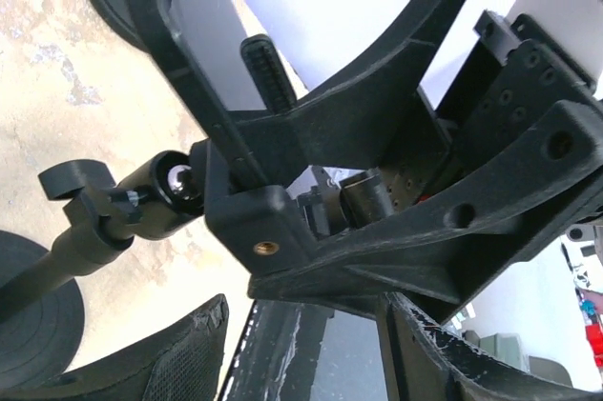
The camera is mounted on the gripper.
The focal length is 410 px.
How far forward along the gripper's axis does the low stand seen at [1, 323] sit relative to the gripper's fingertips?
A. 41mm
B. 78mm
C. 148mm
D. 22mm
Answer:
A
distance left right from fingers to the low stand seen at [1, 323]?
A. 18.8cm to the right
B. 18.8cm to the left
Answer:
B
